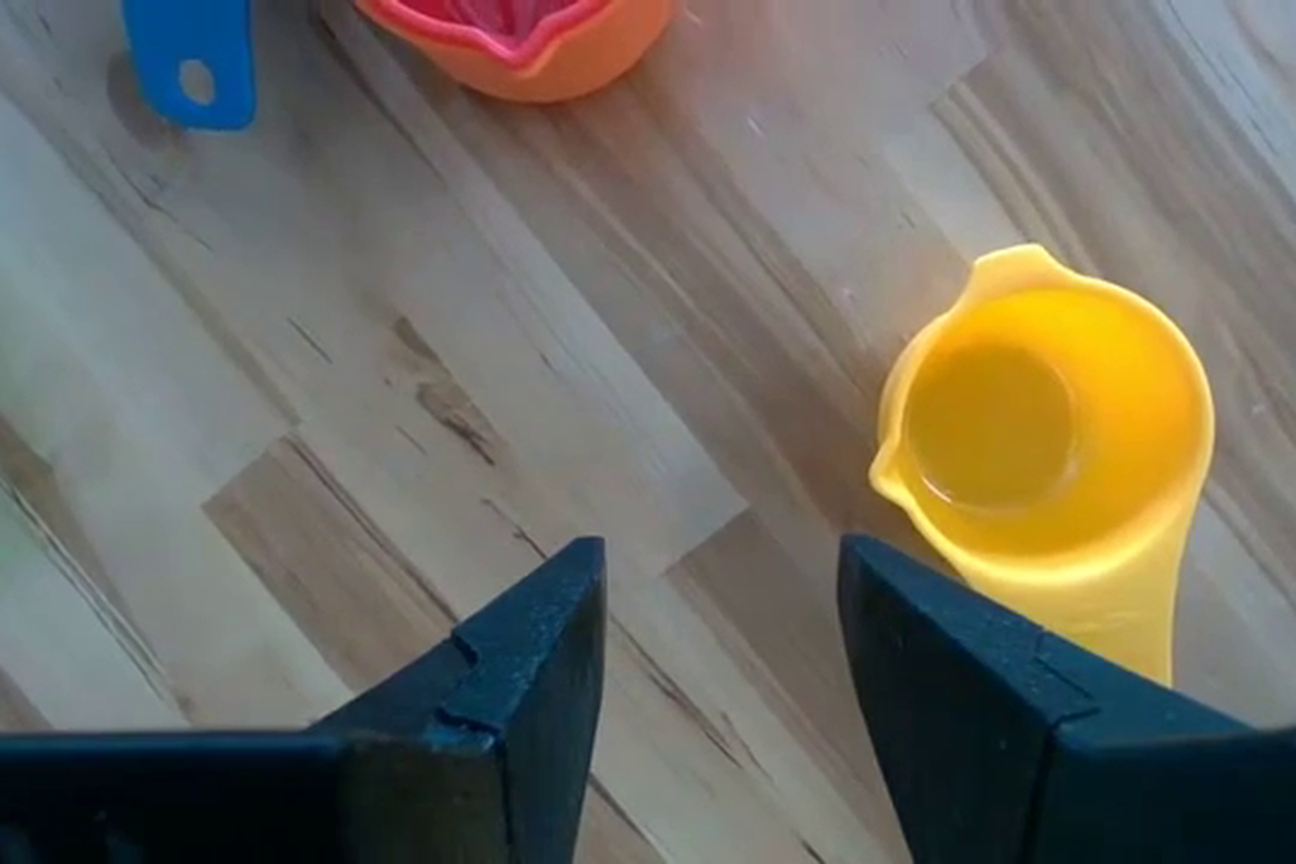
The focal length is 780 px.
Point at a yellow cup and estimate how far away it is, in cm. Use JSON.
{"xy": [1045, 423], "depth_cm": 21.1}
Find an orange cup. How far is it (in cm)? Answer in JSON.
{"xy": [543, 63], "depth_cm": 16.7}
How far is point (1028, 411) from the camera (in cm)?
21.1
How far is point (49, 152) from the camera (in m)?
0.230
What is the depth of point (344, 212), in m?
0.225
